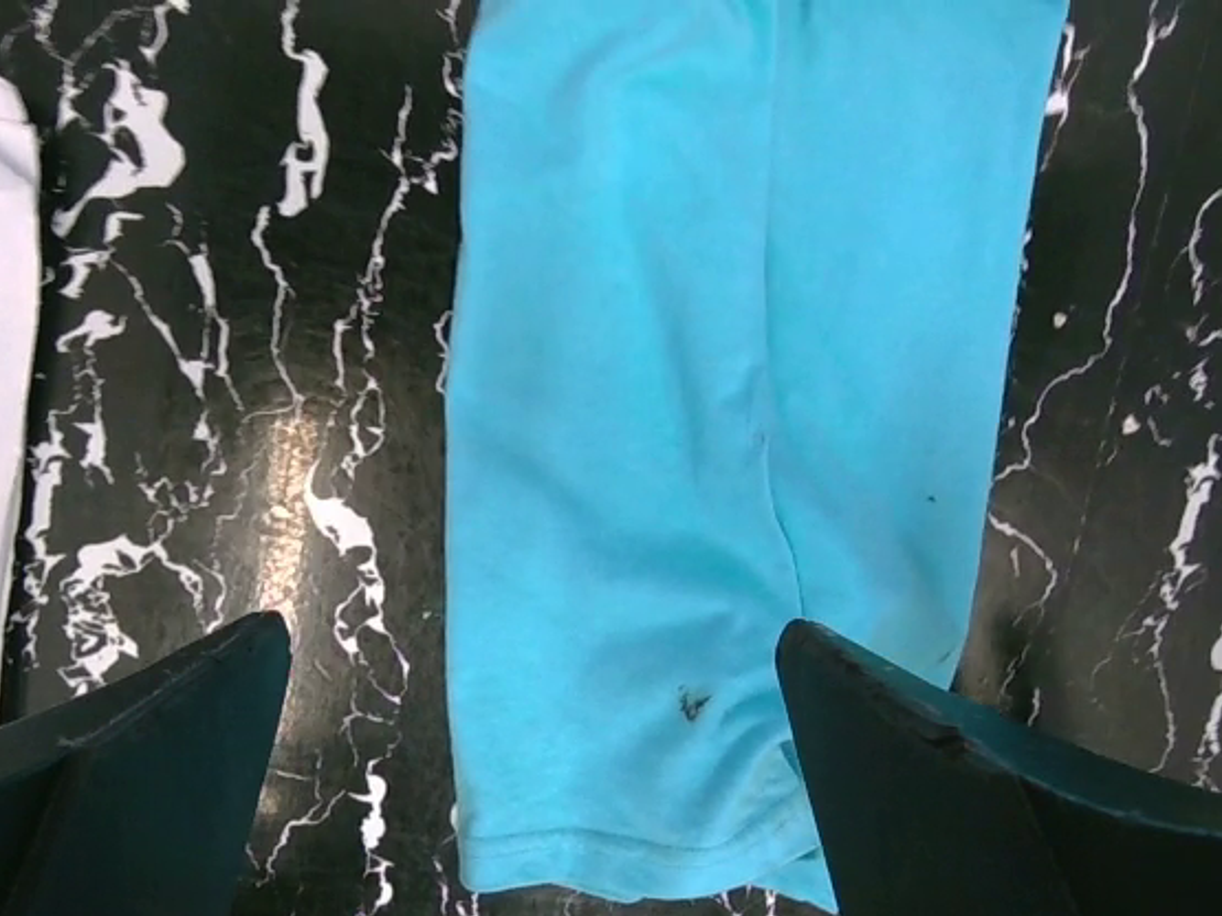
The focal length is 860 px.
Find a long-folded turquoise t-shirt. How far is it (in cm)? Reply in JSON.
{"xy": [745, 210], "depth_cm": 27.7}
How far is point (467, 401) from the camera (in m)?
0.290
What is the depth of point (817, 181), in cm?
28.2
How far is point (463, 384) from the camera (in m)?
0.289
